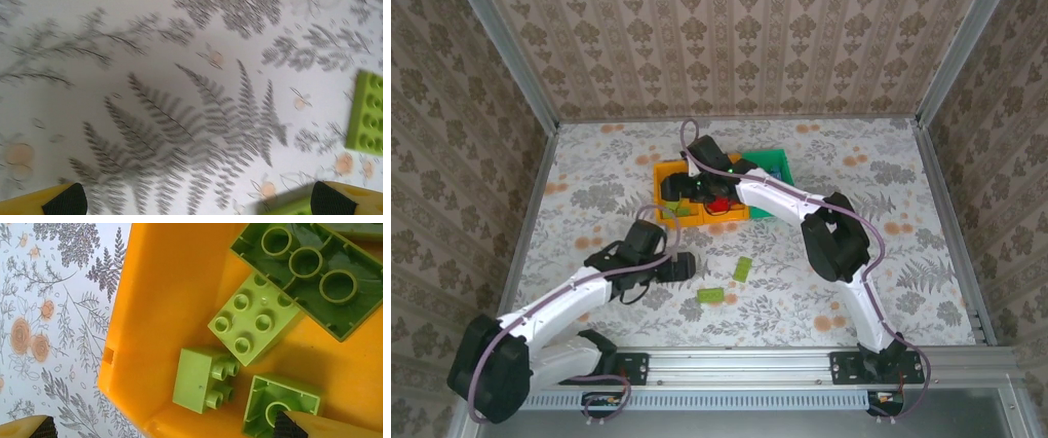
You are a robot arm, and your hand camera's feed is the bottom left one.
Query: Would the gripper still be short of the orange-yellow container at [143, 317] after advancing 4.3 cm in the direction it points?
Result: yes
